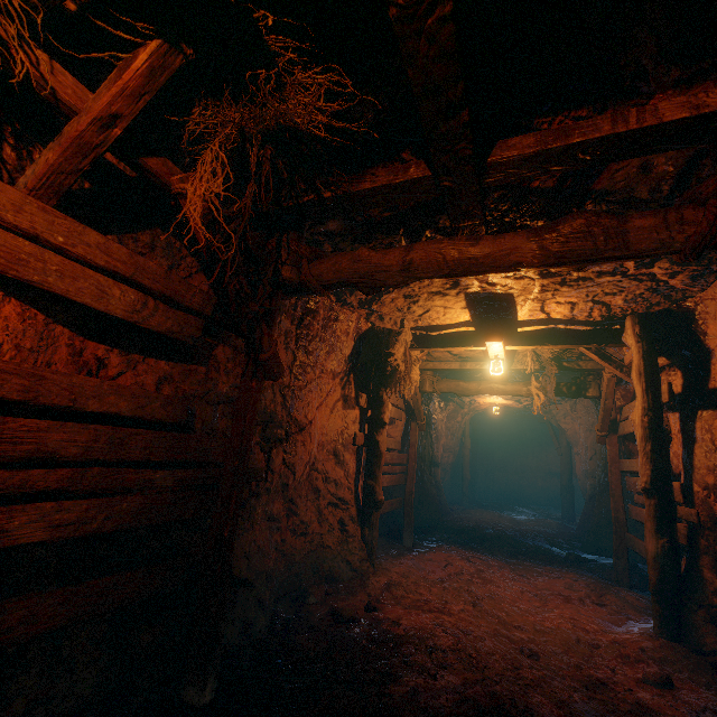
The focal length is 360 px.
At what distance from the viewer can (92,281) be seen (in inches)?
95.9

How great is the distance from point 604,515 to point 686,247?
9714 millimetres

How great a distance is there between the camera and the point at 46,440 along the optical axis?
7.22ft

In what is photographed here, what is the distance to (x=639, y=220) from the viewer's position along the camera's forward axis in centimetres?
258

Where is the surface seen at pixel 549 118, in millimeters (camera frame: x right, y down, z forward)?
(1402, -1763, 2631)

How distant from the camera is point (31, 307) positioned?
7.59 ft

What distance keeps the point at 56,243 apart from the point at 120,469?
5.20 ft

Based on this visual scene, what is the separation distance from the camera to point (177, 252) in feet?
11.6

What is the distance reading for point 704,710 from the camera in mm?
3252

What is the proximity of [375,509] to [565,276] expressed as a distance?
15.4ft

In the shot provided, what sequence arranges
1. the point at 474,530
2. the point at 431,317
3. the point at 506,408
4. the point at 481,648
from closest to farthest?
1. the point at 481,648
2. the point at 431,317
3. the point at 474,530
4. the point at 506,408

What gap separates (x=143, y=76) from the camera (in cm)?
208

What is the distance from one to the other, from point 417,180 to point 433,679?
4.20 metres

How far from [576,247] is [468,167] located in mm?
1049

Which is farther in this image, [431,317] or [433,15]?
[431,317]

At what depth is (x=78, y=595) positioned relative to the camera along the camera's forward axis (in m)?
2.34

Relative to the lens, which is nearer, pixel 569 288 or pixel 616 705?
pixel 616 705

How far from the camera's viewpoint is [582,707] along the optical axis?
3.03 m

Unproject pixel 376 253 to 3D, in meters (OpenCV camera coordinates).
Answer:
(0.18, -1.00, 3.41)

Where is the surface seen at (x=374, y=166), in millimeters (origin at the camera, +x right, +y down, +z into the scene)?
(148, -1752, 3270)

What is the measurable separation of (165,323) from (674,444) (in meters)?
6.86

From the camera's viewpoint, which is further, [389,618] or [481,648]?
[389,618]

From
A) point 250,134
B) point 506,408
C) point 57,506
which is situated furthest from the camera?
point 506,408
